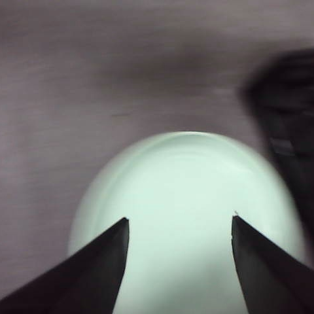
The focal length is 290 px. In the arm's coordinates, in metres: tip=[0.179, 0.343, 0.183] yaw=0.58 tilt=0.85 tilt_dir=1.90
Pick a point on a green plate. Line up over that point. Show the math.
Green plate: pixel (180, 176)
Spot straight below the gripper: (130, 262)
Error right in the image ≈ 0.040 m
Error up in the image ≈ 0.079 m
Image right, in the arm's axes = (cos(yaw), sin(yaw)) = (cos(0.58), sin(0.58)) = (0.836, 0.548)
Image up, in the arm's axes = (-sin(yaw), cos(yaw)) = (-0.548, 0.836)
Move = error right * image right + error up * image up = 0.040 * (0.836, 0.548) + 0.079 * (-0.548, 0.836) = (-0.010, 0.088) m
Target = tip + move = (0.179, 0.343) + (-0.010, 0.088) = (0.169, 0.431) m
Distance to move = sqrt((-0.010)^2 + 0.088^2) = 0.089 m
Lined up to begin with (within 0.02 m)? 0.089 >= 0.02, so no
